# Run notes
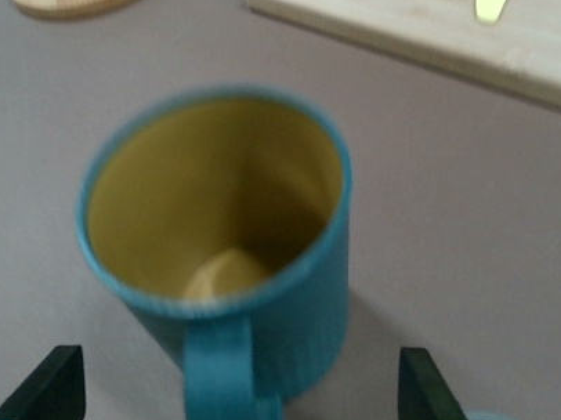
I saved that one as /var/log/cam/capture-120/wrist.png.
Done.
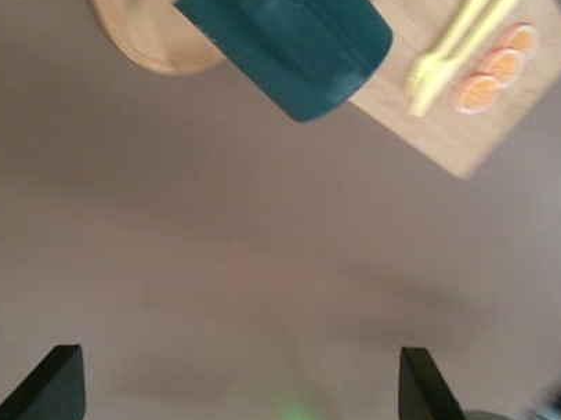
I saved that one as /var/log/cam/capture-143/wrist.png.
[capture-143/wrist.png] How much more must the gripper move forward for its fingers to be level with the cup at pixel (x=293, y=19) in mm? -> 83 mm.
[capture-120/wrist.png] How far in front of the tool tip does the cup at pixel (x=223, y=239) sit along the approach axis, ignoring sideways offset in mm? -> 77 mm.
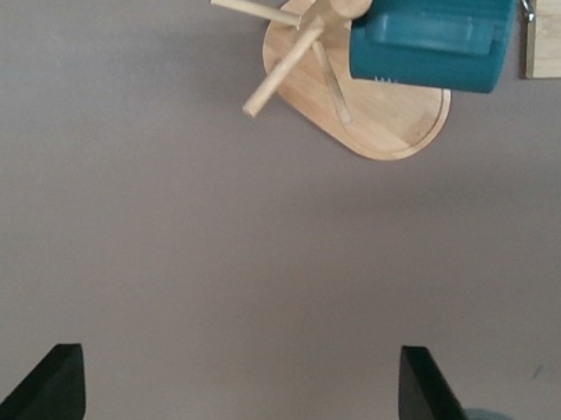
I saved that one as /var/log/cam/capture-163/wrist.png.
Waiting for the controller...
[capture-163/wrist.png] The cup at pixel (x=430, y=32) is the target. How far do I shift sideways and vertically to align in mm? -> 102 mm right; 133 mm up.
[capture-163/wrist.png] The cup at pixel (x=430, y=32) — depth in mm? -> 317 mm.
